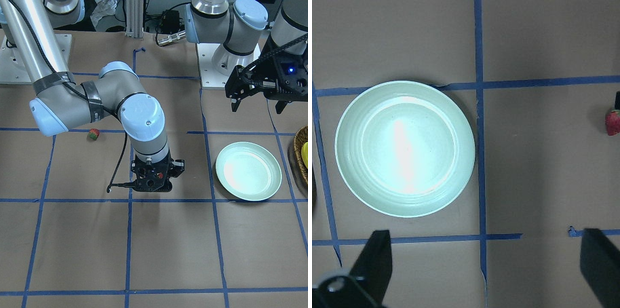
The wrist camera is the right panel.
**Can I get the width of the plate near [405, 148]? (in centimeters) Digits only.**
19.8

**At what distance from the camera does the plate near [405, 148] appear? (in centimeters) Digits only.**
46.4

